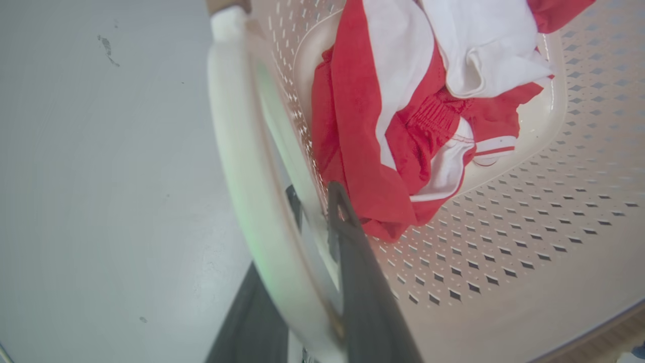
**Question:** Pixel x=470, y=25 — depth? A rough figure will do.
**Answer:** Approximately 16 centimeters.

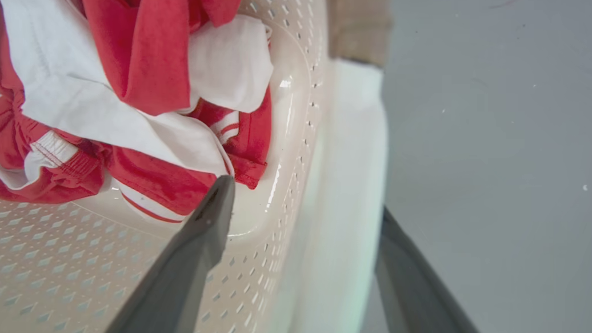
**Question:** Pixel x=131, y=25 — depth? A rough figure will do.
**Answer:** Approximately 15 centimeters.

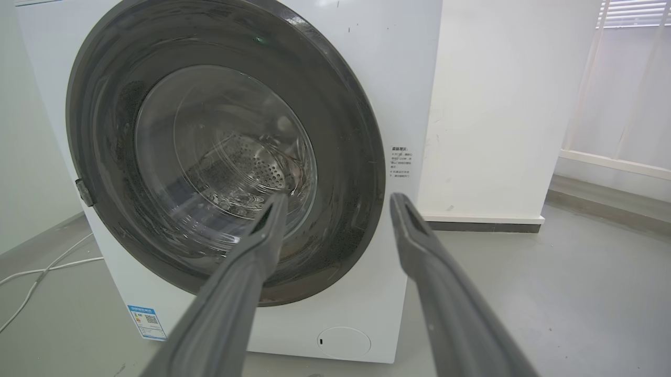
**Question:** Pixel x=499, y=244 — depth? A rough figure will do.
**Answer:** Approximately 100 centimeters.

